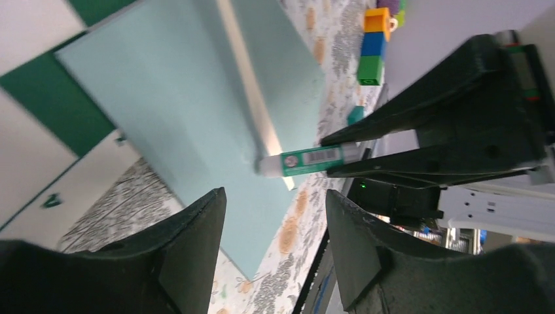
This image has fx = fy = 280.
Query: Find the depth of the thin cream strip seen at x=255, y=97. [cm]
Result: 21.6 cm
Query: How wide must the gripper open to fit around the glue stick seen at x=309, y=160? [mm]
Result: 18 mm
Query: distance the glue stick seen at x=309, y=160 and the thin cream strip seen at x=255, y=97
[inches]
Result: 2.5 in
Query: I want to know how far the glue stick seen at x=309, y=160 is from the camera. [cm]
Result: 21.4 cm
